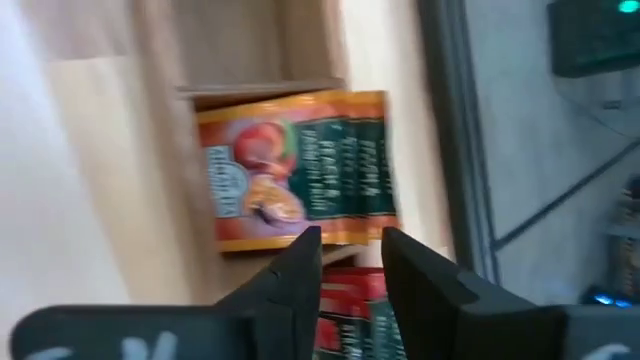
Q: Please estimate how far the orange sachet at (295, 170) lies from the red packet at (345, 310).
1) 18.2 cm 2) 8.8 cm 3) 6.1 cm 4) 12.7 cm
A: 3
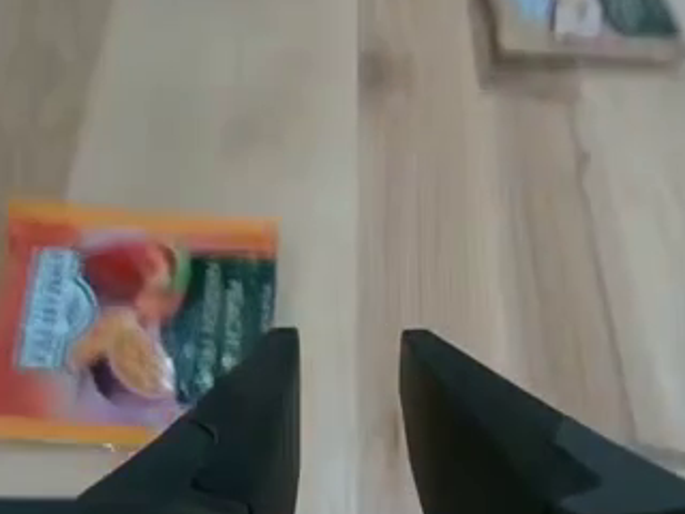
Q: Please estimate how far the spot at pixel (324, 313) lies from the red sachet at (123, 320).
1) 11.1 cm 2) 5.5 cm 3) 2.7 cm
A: 2
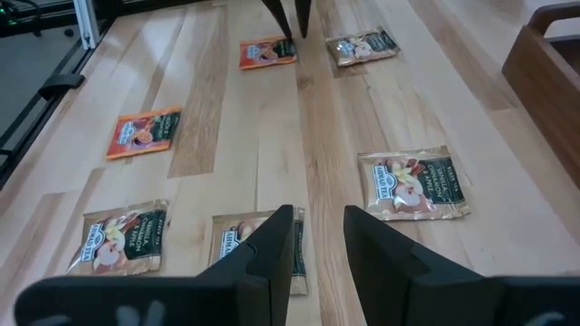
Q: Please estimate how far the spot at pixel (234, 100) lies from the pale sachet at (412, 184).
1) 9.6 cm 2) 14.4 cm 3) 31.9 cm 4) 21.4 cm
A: 4
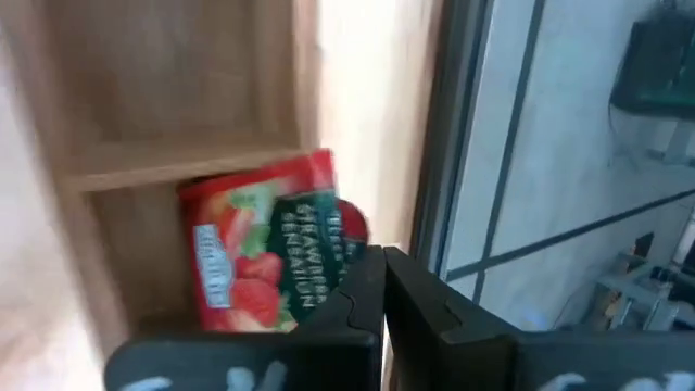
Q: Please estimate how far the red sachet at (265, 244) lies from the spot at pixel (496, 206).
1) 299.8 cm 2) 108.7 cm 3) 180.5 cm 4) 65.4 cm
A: 3
